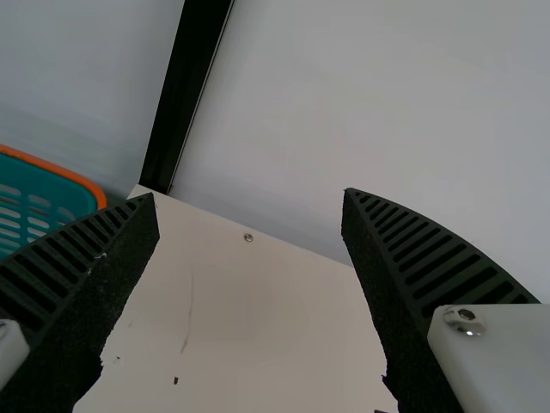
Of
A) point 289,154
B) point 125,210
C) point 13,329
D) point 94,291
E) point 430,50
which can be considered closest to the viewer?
point 13,329

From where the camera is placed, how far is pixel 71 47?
15.27 inches

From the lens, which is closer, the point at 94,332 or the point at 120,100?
the point at 94,332

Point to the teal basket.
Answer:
(43, 202)

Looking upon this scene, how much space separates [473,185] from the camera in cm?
48.4

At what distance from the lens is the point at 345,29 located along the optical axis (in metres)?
0.372

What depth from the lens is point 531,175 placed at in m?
0.467

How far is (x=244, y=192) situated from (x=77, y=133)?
24.4 cm

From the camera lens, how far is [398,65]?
1.287 ft

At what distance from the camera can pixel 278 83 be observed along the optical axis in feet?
1.352

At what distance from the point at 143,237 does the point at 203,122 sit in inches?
13.69

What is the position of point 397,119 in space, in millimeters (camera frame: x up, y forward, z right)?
(106, 432, 158)

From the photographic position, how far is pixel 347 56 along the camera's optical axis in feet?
1.277

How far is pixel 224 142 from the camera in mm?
462

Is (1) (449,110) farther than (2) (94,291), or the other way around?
(1) (449,110)

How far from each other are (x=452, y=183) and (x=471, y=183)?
0.088 ft

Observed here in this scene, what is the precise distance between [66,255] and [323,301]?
1.388ft

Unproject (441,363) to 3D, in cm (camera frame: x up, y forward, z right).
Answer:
(-3.1, 6.4, 3.2)
